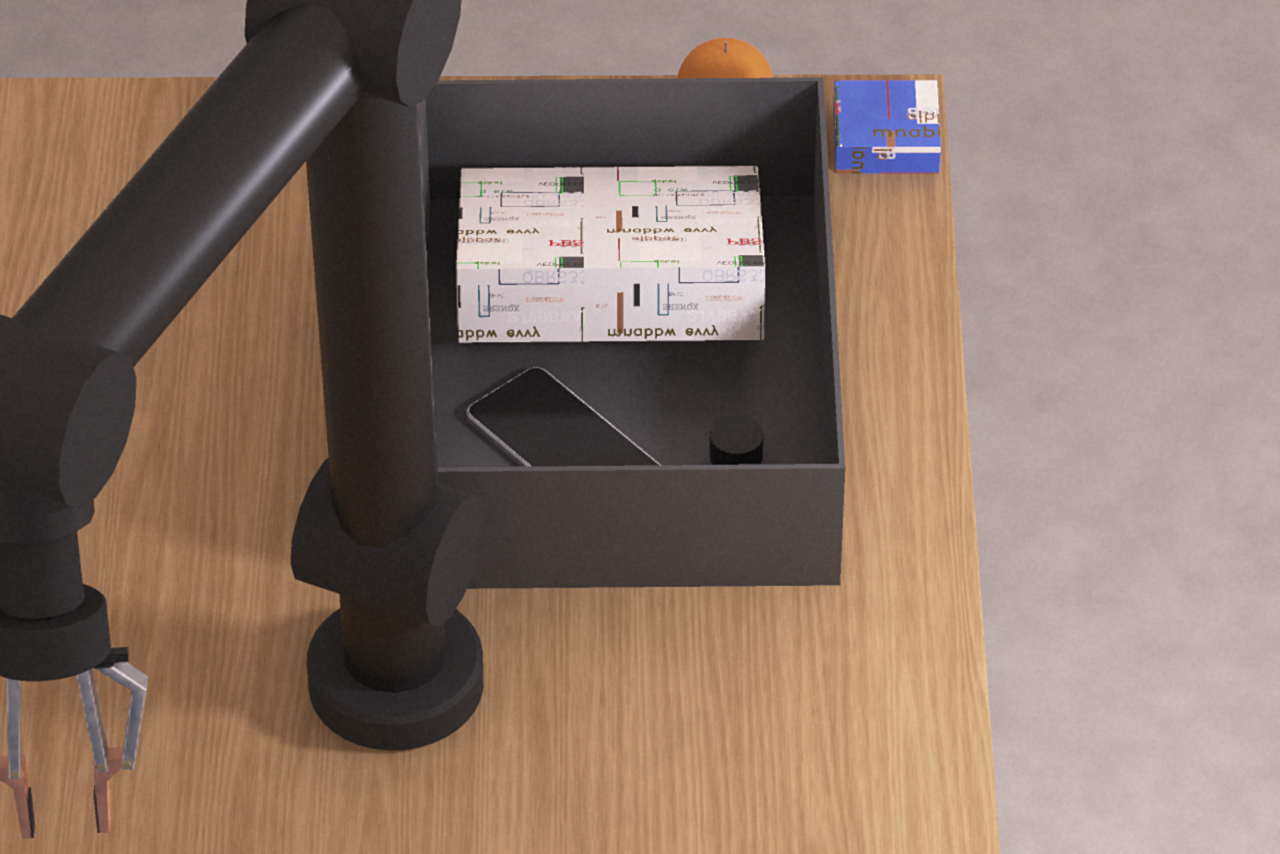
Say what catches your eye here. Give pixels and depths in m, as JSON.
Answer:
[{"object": "cap", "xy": [736, 441], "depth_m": 3.443}]

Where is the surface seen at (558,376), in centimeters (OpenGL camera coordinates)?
(-6.0, 3.7, -352.0)

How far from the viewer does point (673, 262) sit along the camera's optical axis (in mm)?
3457

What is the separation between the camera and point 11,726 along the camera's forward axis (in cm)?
277.9

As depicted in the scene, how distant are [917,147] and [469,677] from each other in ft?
2.067

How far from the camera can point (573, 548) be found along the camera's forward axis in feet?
10.992

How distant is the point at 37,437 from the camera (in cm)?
266.6

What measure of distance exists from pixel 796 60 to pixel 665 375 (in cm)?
153.1

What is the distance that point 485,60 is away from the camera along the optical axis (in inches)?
197.08

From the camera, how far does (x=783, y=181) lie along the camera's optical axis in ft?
11.951

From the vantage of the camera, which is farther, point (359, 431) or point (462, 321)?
point (462, 321)

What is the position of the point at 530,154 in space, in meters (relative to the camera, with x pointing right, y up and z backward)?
(-0.082, 0.205, -3.619)

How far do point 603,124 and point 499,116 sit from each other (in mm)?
78

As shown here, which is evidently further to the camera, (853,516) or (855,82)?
(855,82)

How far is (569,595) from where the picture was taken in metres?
3.375

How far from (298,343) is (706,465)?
1.311 feet

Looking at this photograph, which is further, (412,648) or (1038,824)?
(1038,824)

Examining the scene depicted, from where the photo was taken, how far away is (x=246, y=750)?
327.7 centimetres
